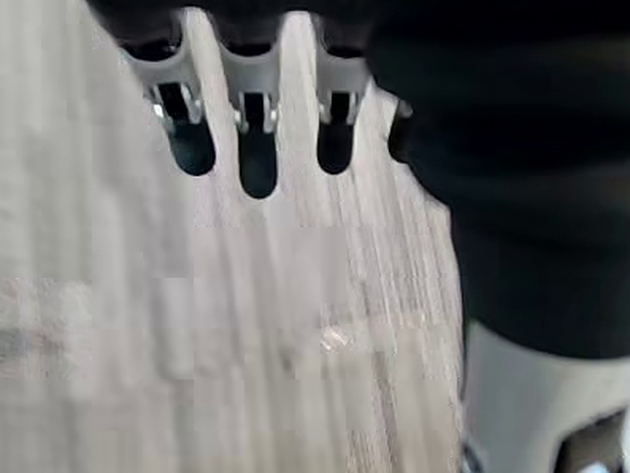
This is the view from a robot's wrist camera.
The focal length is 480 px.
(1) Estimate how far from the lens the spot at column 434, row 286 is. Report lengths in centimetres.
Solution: 90.7
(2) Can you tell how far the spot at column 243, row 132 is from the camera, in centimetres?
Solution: 16.3
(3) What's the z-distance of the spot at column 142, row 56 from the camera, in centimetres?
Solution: 12.9
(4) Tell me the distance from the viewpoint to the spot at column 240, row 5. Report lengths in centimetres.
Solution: 7.6
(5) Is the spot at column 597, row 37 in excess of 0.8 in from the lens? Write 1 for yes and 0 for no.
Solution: 1
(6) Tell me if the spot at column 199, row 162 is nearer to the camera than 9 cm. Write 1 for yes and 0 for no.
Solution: 0
